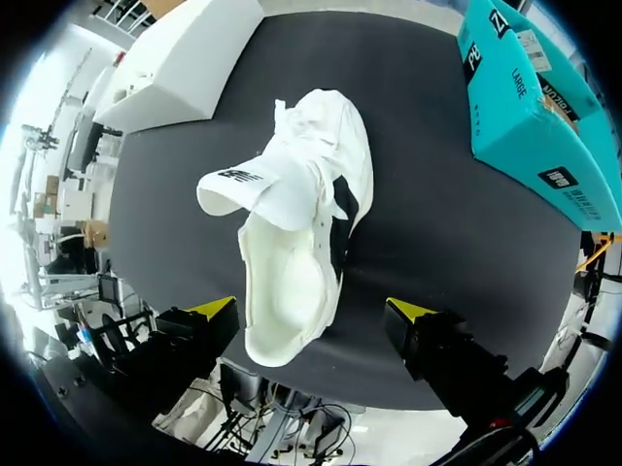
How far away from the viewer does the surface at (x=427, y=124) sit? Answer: Looks like 215 mm.
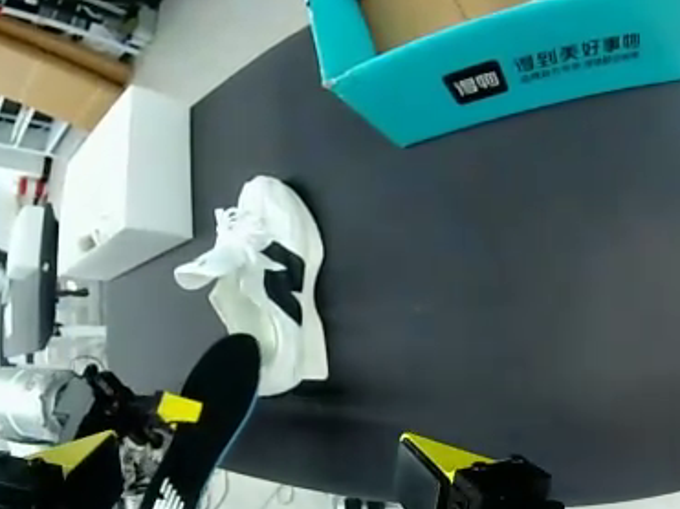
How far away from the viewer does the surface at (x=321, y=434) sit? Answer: Looks like 454 mm.
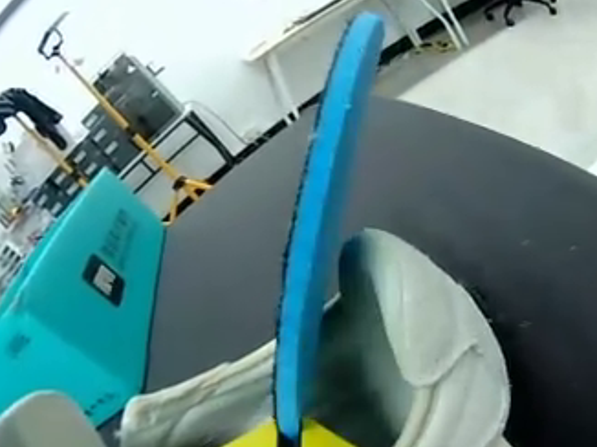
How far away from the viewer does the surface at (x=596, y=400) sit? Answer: Looks like 119 mm.
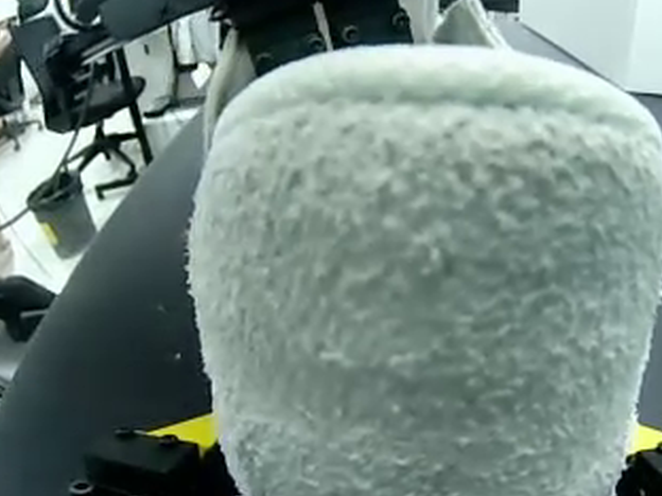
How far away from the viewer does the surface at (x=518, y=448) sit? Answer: Looks like 53 mm.
